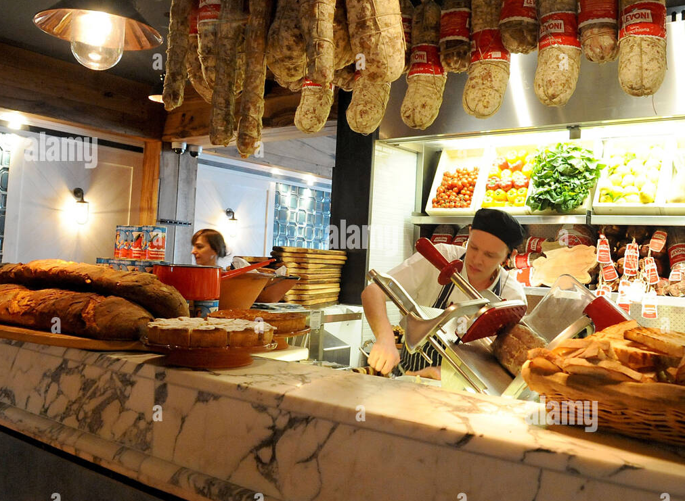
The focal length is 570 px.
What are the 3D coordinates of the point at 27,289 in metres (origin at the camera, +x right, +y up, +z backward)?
(-1.07, -0.13, -1.97)

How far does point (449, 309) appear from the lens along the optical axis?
4.58ft

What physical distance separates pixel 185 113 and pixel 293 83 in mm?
6232

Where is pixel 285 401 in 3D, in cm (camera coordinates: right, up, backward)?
(-12, -32, -121)

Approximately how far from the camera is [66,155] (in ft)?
23.2

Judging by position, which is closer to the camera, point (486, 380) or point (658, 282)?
point (486, 380)

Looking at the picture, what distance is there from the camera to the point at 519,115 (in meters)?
3.81

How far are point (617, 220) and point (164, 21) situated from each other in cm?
429

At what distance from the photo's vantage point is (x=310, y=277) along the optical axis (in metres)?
4.56

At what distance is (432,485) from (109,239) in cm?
735

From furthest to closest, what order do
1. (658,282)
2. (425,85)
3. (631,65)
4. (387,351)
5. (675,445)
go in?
(658,282), (387,351), (425,85), (631,65), (675,445)

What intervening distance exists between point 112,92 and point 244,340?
662 cm

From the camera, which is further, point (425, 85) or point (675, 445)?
point (425, 85)

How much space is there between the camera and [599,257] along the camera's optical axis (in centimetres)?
369

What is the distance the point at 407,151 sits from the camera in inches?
184

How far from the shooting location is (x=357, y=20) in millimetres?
1365

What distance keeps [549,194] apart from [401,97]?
1.34 meters

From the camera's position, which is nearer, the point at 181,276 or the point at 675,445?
the point at 675,445

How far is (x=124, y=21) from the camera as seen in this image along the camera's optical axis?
2.62 m

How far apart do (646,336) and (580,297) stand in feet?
1.48

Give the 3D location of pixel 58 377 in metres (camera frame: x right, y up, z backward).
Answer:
(-0.83, -0.37, -1.68)

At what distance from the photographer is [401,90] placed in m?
4.30

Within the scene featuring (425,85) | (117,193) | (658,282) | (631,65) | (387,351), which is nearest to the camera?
(631,65)
